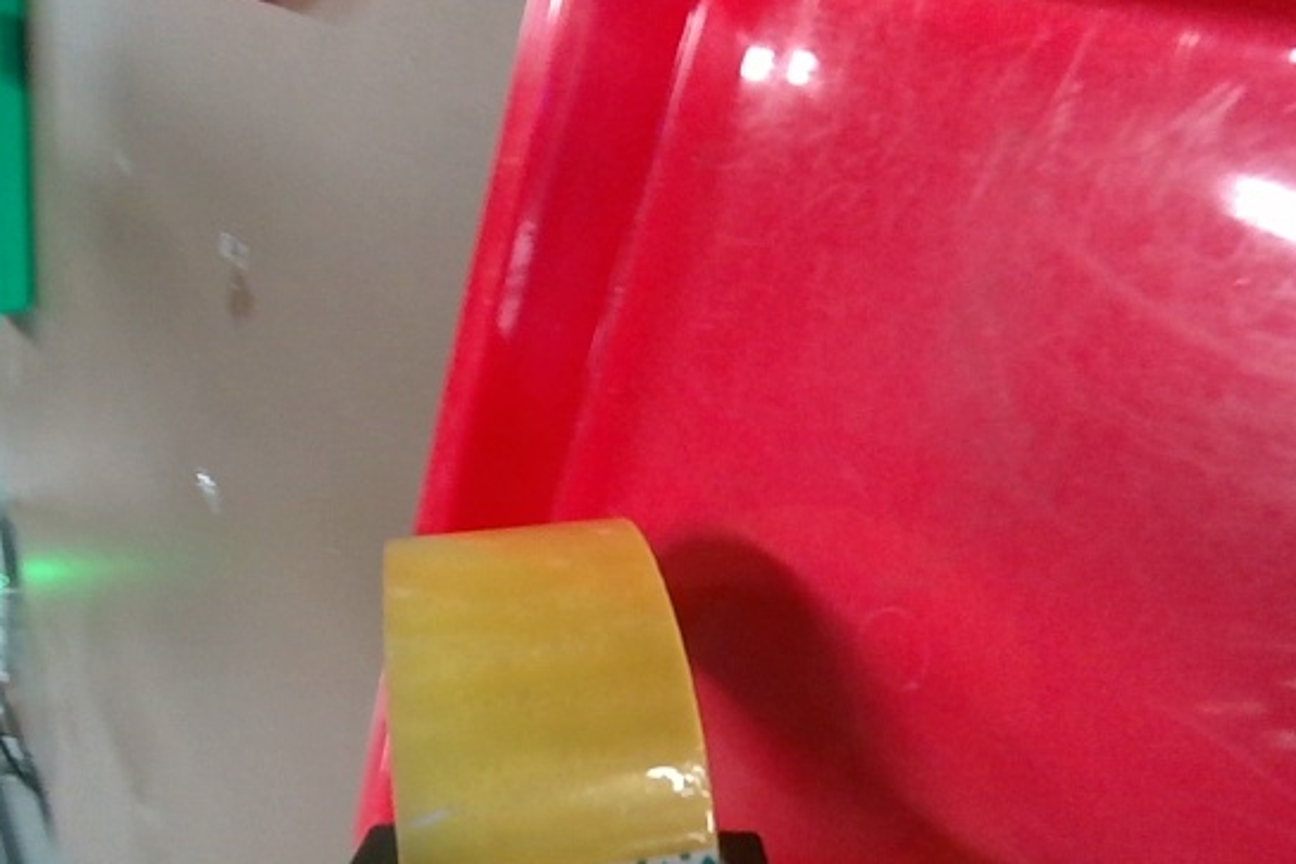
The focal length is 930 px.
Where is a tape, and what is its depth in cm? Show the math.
Position in the image: (544, 684)
Opposite edges: (396, 831), (709, 781)
Size in the image = √((709 - 396)² + (831 - 781)²) = 317 px
Actual size ≈ 4.6 cm
Depth = focal length × actual size / size in the image = 930 × 4.6 / 317 = 13.5 cm
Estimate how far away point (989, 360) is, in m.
0.16
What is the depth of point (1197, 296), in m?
0.14
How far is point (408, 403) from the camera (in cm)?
32.3
